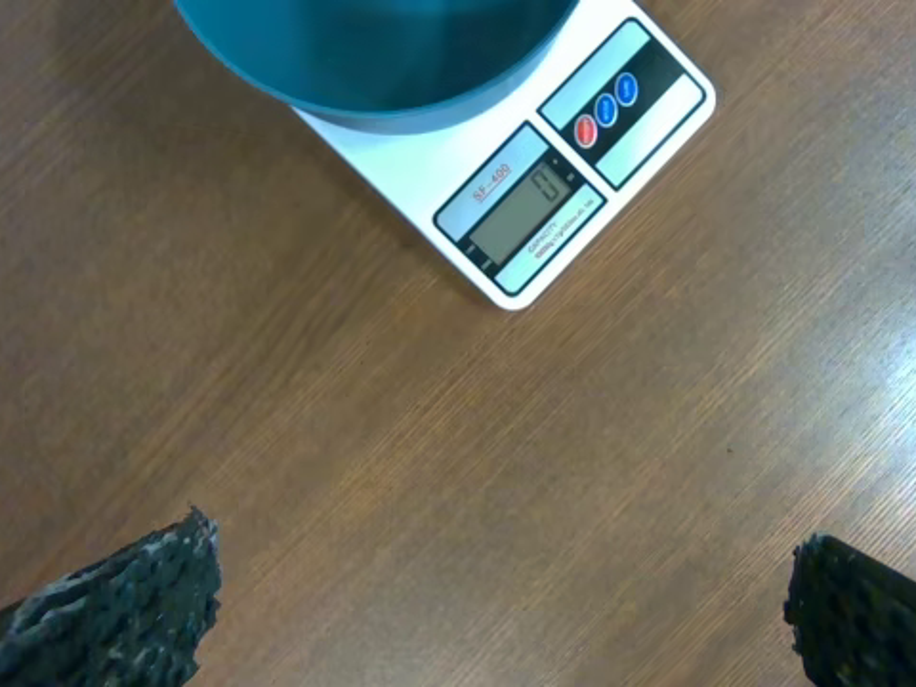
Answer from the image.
How far off is the red round button from the fingertips in each gripper direction? Answer: 1.4 inches to the right, then 1.4 inches up, then 9.7 inches forward
How distant is the scale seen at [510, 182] from the gripper fingertips? Answer: 9.2 inches
